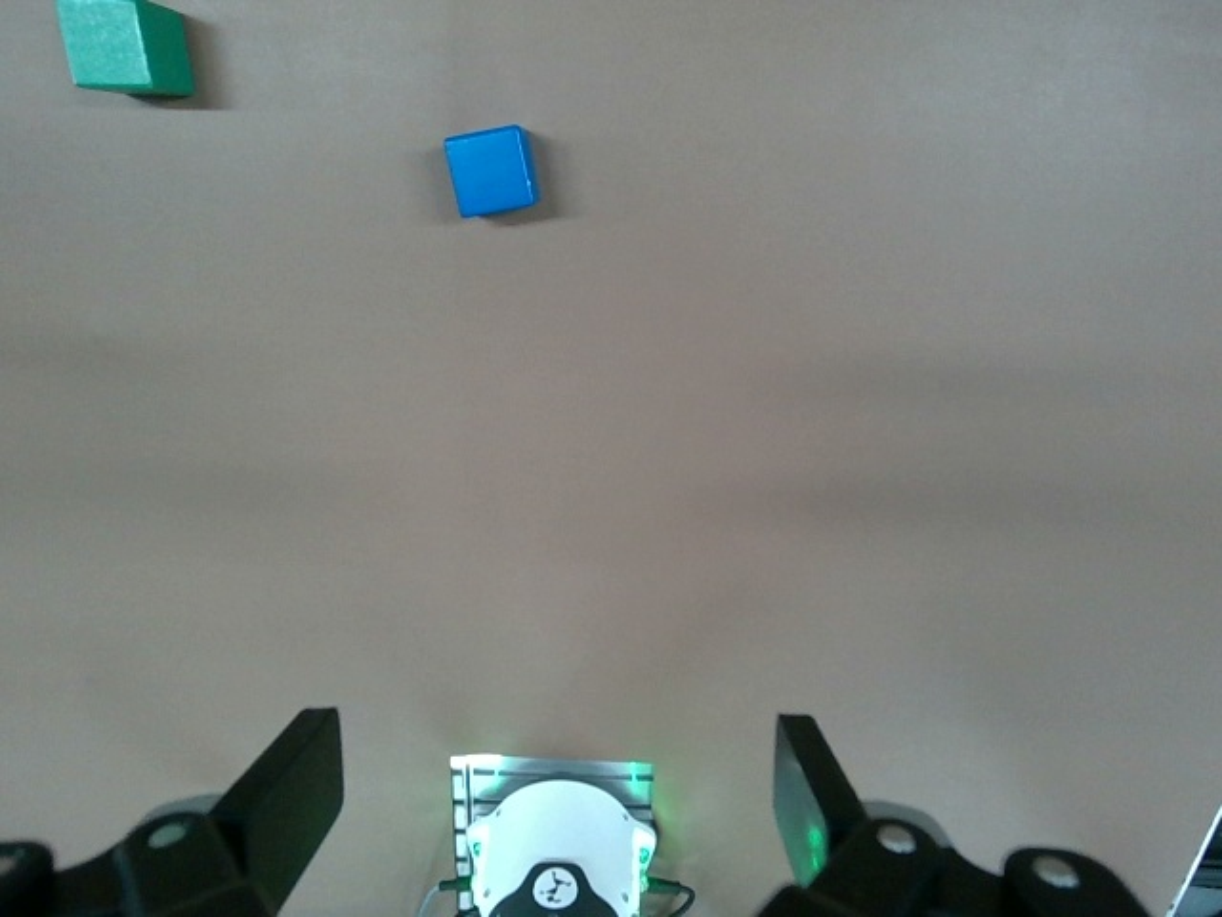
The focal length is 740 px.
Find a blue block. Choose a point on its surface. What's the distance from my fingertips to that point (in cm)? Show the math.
Where the fingertips would meet: pixel (567, 730), depth: about 16.4 cm
Blue block: pixel (489, 161), depth: about 47.1 cm
Forward = object depth - fingertip depth = 47.1 - 16.4 = 30.7 cm
Right of the fingertips: about -7.0 cm
Down from the fingertips: about -25.2 cm
Straight-line distance = sqrt(forward^2 + right^2 + down^2) = sqrt(30.7^2 + (-7.0)^2 + (-25.2)^2) = 40.3 cm
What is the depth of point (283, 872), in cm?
12.3
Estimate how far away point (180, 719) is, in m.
0.691
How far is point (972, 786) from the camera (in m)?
0.721
